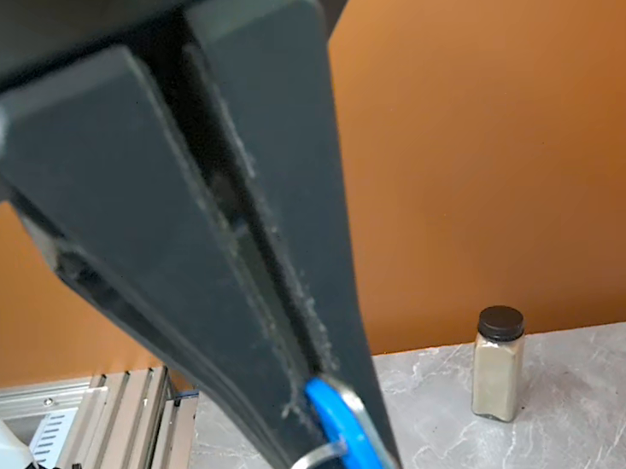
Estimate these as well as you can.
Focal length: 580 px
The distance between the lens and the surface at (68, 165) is 7.2 cm.
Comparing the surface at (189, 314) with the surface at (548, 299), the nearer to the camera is the surface at (189, 314).
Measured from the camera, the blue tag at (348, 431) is 8.3 cm away.
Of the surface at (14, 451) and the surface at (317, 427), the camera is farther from the surface at (14, 451).
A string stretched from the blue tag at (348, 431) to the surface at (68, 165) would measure 5.1 cm.
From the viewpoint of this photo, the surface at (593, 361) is 64.3 cm away.
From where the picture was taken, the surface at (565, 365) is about 64.3 cm away.
